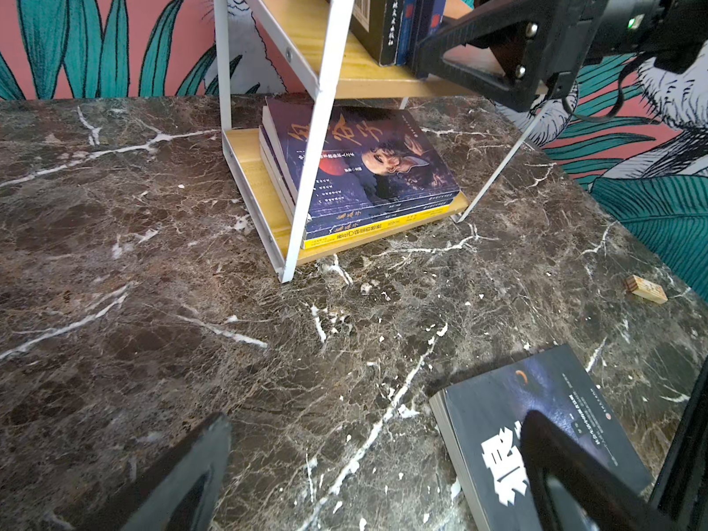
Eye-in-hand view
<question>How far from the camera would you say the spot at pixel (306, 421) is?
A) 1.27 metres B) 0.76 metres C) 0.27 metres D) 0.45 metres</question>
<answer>C) 0.27 metres</answer>
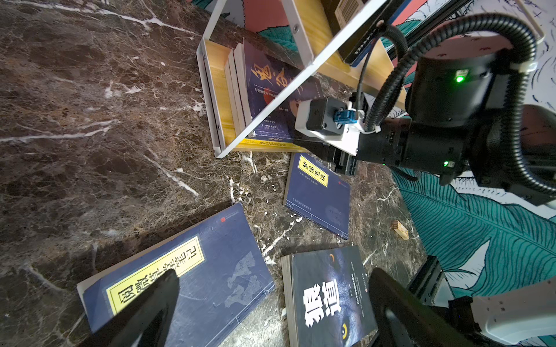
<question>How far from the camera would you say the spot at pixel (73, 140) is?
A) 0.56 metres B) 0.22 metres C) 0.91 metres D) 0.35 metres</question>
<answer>B) 0.22 metres</answer>
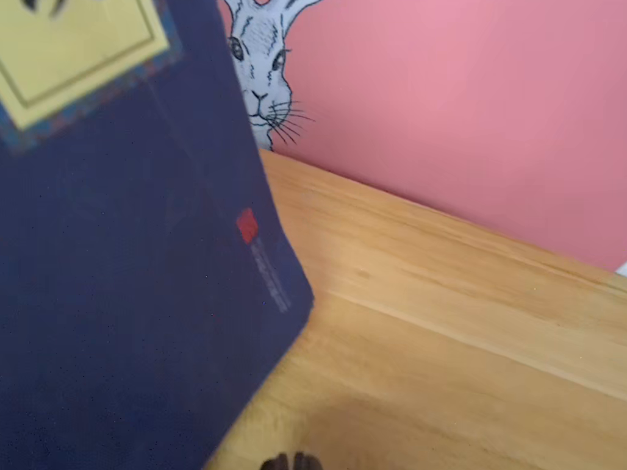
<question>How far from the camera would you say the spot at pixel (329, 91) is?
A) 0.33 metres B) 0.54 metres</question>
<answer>A) 0.33 metres</answer>
